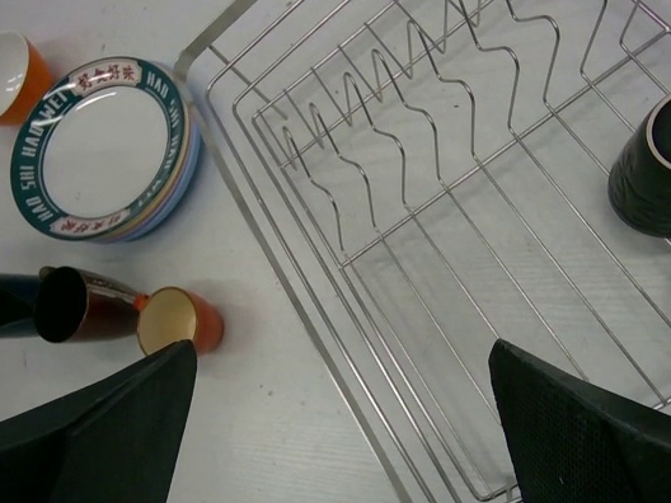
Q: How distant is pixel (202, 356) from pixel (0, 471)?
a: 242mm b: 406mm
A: b
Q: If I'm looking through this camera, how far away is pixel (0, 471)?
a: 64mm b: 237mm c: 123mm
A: a
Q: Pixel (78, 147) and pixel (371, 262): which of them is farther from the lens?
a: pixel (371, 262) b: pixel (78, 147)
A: b
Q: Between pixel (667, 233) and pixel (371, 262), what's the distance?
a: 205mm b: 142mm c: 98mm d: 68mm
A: a
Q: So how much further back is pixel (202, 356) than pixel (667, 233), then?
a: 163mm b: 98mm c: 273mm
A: a
